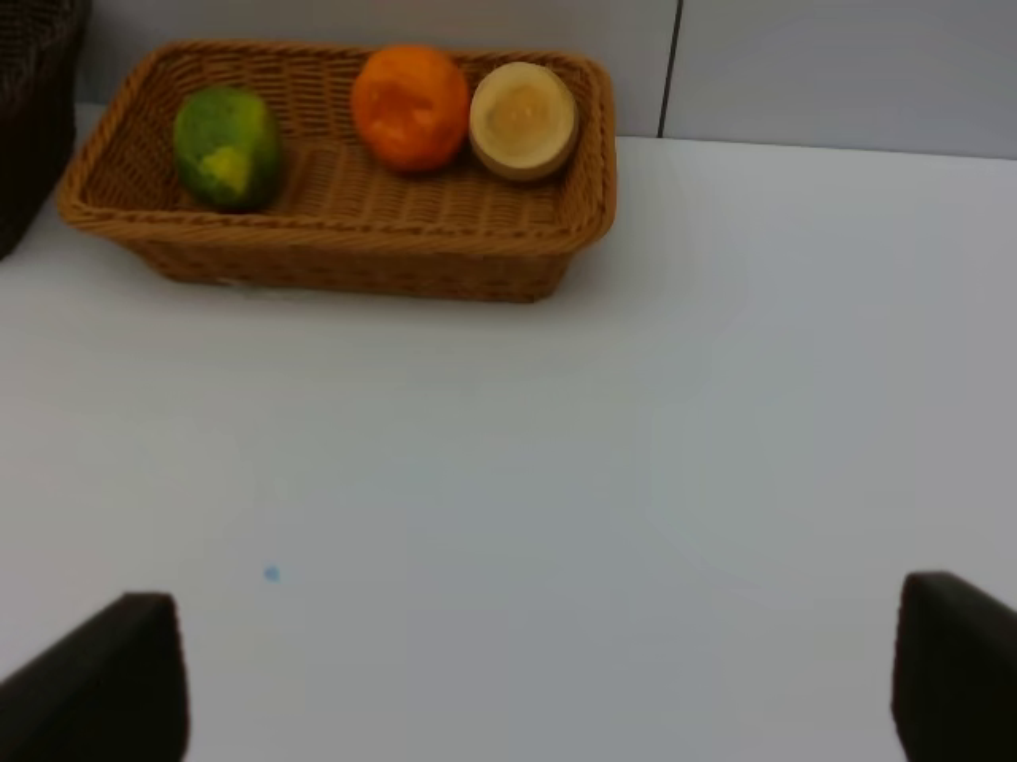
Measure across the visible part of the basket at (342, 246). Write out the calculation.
Actual span: about 29.4 cm
Edges: (71, 160), (618, 180)
Span in the image = sqrt((618 - 71)^2 + (180 - 160)^2) = 547 px
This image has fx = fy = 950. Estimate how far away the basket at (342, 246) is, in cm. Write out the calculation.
Depth = focal length * actual span / span in the image = 950 * 29.4 / 547 = 51.1 cm
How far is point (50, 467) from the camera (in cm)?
46.4
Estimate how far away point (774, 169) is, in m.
0.624
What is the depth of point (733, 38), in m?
0.593
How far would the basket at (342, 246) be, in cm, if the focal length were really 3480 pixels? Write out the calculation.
Depth = focal length * actual span / span in the image = 3480 * 29.4 / 547 = 187.0 cm
